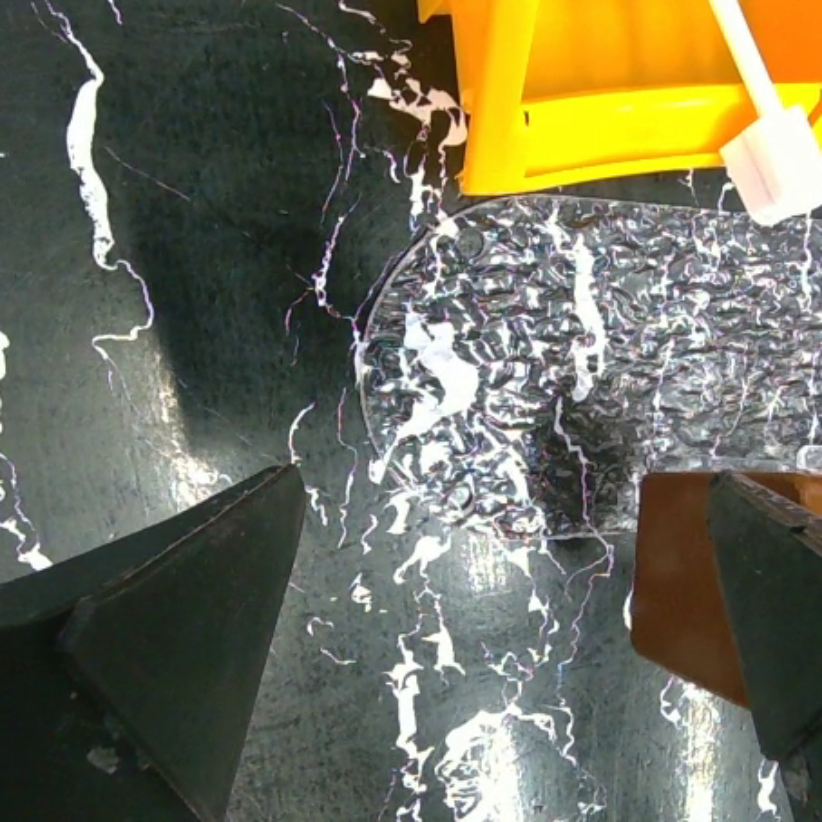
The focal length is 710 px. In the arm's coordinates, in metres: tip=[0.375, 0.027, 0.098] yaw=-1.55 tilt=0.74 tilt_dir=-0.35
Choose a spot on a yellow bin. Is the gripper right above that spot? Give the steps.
Yellow bin: pixel (598, 71)
Going straight down, the gripper lands at: (419, 407)
Offset right in the image ≈ 0.055 m
Offset up in the image ≈ 0.106 m
Image right, in the arm's axes = (cos(yaw), sin(yaw)) = (cos(-1.55), sin(-1.55)) = (0.021, -1.000)
Image up, in the arm's axes = (-sin(yaw), cos(yaw)) = (1.000, 0.021)
Move = offset right · image right + offset up · image up = 0.055 · (0.021, -1.000) + 0.106 · (1.000, 0.021) = (0.107, -0.053) m
New position = tip + move = (0.375, 0.027) + (0.107, -0.053) = (0.482, -0.026) m
Distance to move = √(0.107² + (-0.053)²) = 0.119 m
Lined up (within 0.02 m)? 0.119 ≥ 0.02, so no
